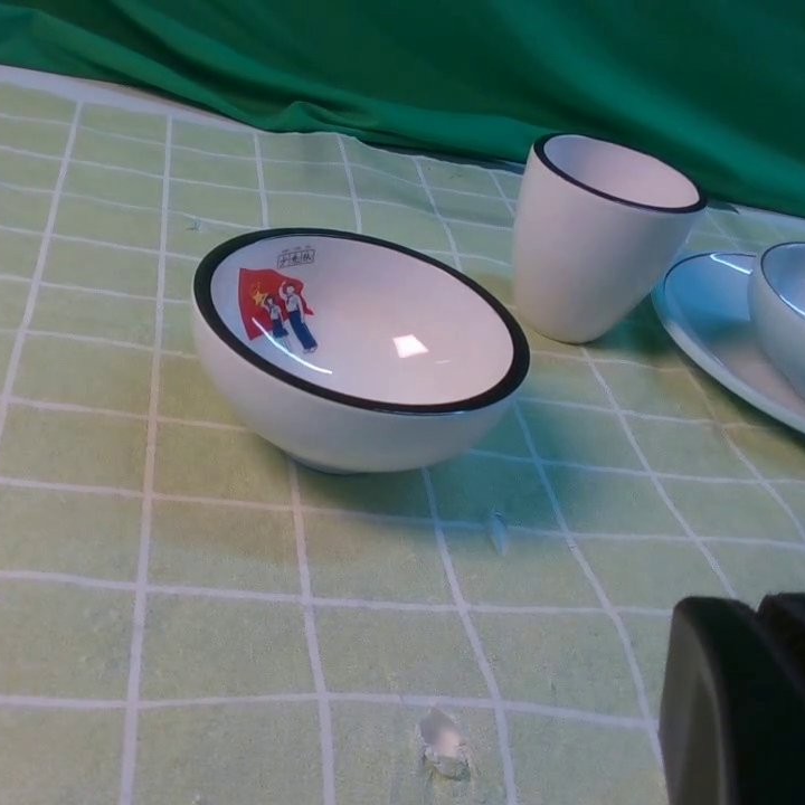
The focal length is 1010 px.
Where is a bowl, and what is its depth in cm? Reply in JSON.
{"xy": [365, 353], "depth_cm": 38.4}
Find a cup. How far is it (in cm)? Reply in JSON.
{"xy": [608, 205], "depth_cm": 40.9}
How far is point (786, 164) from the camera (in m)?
0.678
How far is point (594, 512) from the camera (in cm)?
36.7
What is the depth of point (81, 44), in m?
0.576
